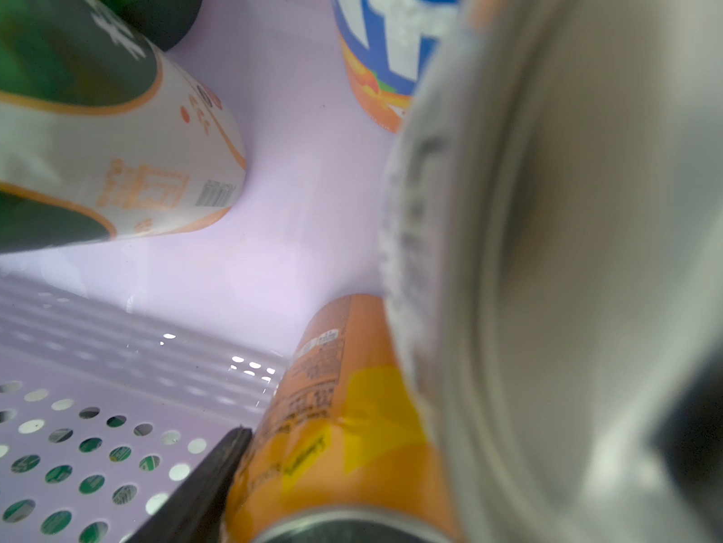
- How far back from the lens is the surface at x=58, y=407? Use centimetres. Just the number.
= 15.8
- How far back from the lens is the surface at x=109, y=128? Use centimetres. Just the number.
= 7.0
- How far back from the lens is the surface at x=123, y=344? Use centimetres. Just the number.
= 17.1
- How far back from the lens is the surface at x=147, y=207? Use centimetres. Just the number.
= 9.3
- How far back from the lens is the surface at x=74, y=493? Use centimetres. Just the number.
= 12.6
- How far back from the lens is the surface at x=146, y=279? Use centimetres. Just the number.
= 16.3
